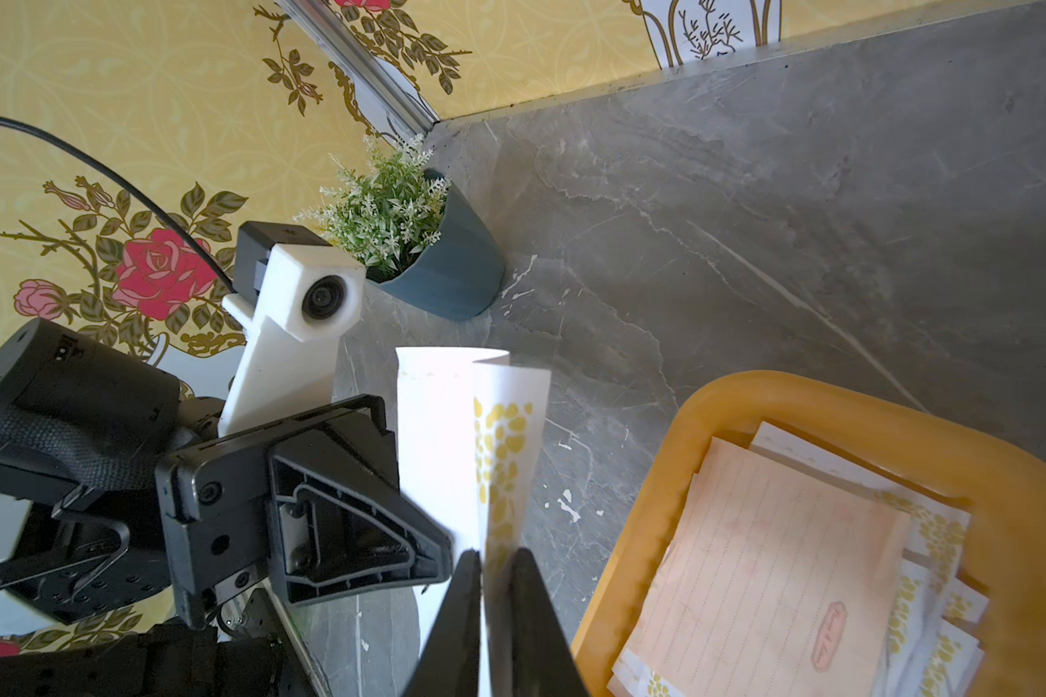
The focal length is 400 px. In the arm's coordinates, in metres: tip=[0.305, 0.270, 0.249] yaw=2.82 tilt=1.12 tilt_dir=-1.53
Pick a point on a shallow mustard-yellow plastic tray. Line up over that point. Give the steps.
Shallow mustard-yellow plastic tray: at (952, 462)
Going straight down, the gripper lands at: (691, 589)
Error right in the image ~ 0.130 m
Error up in the image ~ 0.050 m
Image right, in the arm's axes = (cos(yaw), sin(yaw)) = (cos(2.82), sin(2.82)) = (-0.949, 0.316)
Image up, in the arm's axes = (-sin(yaw), cos(yaw)) = (-0.316, -0.949)
Move = error right * image right + error up * image up = 0.130 * (-0.949, 0.316) + 0.050 * (-0.316, -0.949) = (-0.139, -0.006) m
Goal = tip + move = (0.305, 0.270) + (-0.139, -0.006) = (0.166, 0.264) m
Length of the move = sqrt((-0.139)**2 + (-0.006)**2) = 0.139 m
Lined up before moving (within 0.02 m)? 0.139 >= 0.02, so no
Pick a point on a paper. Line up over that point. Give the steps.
Paper: at (766, 609)
Going straight down, the gripper lands at: (691, 589)
Error right in the image ~ 0.034 m
Error up in the image ~ -0.009 m
Image right, in the arm's axes = (cos(yaw), sin(yaw)) = (cos(2.82), sin(2.82)) = (-0.949, 0.316)
Image up, in the arm's axes = (-sin(yaw), cos(yaw)) = (-0.316, -0.949)
Move = error right * image right + error up * image up = 0.034 * (-0.949, 0.316) + (-0.009) * (-0.316, -0.949) = (-0.029, 0.019) m
Goal = tip + move = (0.305, 0.270) + (-0.029, 0.019) = (0.276, 0.289) m
Length of the move = sqrt((-0.029)**2 + 0.019**2) = 0.035 m
Lined up before moving (within 0.02 m)? 0.035 >= 0.02, so no
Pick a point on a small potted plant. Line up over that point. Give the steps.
Small potted plant: at (399, 218)
Going straight down, the gripper lands at: (691, 589)
Error right in the image ~ -0.160 m
Error up in the image ~ 0.275 m
Image right, in the arm's axes = (cos(yaw), sin(yaw)) = (cos(2.82), sin(2.82)) = (-0.949, 0.316)
Image up, in the arm's axes = (-sin(yaw), cos(yaw)) = (-0.316, -0.949)
Move = error right * image right + error up * image up = -0.160 * (-0.949, 0.316) + 0.275 * (-0.316, -0.949) = (0.065, -0.312) m
Goal = tip + move = (0.305, 0.270) + (0.065, -0.312) = (0.370, -0.042) m
Length of the move = sqrt(0.065**2 + (-0.312)**2) = 0.319 m
Lined up before moving (within 0.02 m)? 0.319 >= 0.02, so no
